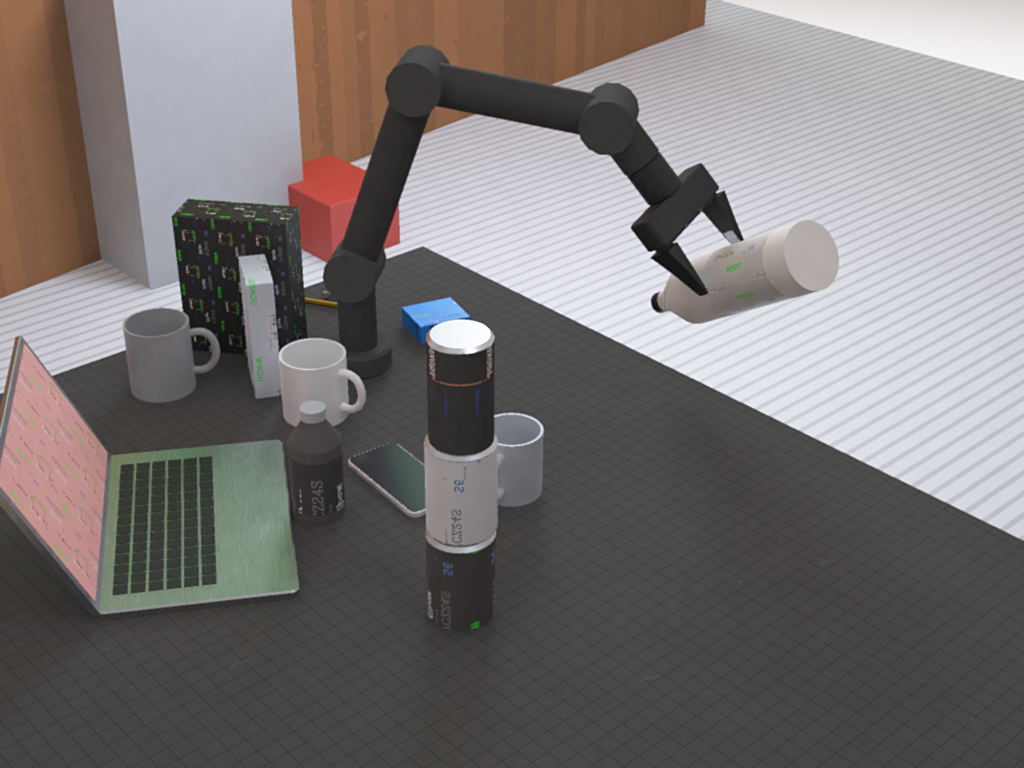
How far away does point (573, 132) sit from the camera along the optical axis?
71.75 inches

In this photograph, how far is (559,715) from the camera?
4.687 feet

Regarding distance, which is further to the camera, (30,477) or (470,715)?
(30,477)

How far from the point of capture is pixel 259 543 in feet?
5.424

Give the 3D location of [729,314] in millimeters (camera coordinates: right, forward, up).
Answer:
(283, 1889, 91)

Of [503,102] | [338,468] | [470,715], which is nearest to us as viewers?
[470,715]

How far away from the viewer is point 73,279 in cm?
443.1

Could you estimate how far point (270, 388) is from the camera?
1958mm

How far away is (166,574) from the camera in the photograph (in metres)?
1.600

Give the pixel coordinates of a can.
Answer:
[460,387]

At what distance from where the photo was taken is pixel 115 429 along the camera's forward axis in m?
1.889

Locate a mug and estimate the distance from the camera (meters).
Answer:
(163, 354), 1.917 meters

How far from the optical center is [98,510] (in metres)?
1.679

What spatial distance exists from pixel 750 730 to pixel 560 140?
4304mm

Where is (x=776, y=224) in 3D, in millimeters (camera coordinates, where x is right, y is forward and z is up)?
(883, 4843, 533)

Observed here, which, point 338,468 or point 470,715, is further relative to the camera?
point 338,468

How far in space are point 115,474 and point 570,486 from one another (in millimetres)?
557

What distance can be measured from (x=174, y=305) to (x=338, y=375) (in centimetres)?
253.9

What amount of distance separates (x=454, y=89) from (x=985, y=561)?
2.780ft
